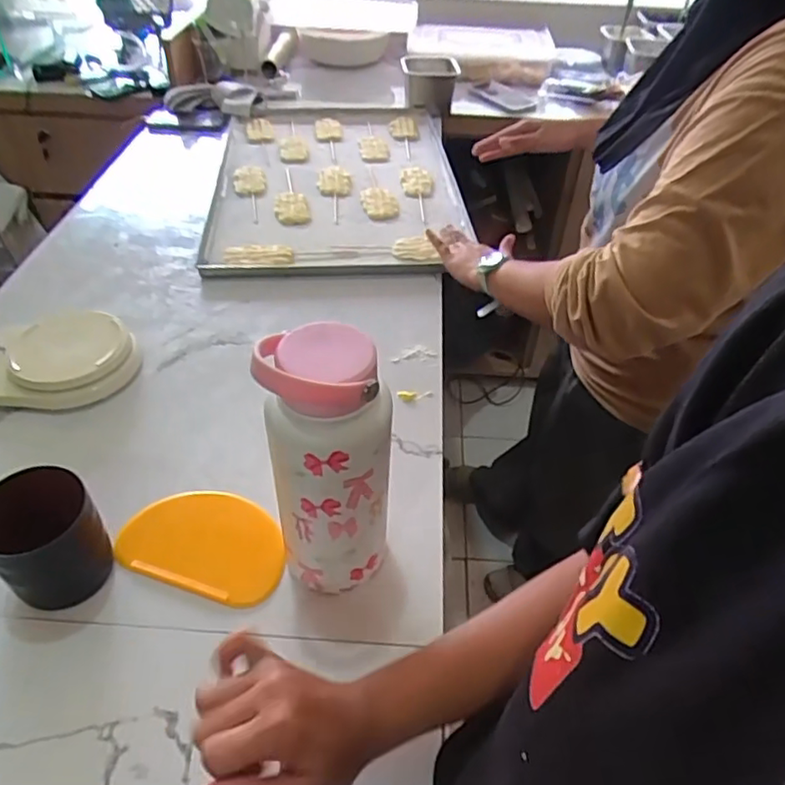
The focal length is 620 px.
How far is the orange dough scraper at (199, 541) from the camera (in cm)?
56.2
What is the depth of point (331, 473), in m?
0.435
